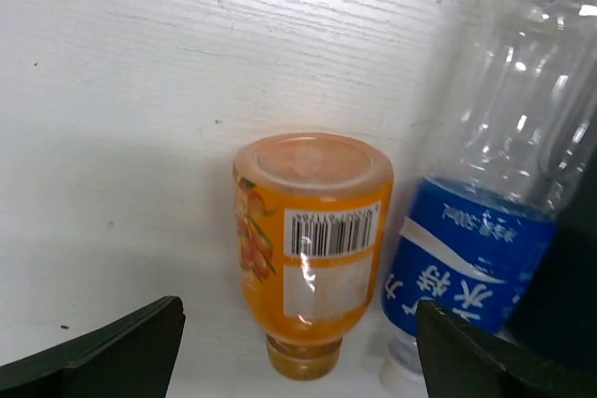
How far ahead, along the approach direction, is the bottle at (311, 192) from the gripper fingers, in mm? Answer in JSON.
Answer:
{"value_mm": 28}
